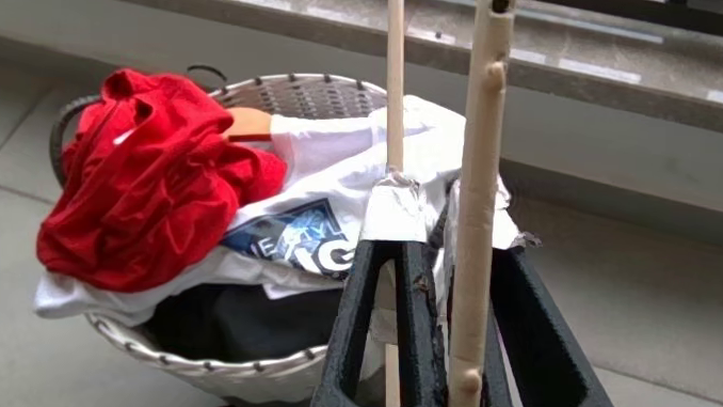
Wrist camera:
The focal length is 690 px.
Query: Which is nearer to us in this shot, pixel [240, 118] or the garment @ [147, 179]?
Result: The garment @ [147, 179].
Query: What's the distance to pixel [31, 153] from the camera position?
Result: About 1198 mm.
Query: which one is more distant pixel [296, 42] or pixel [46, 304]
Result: Pixel [296, 42].
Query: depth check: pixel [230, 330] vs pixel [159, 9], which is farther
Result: Pixel [159, 9].
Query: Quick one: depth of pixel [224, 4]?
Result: About 958 mm.
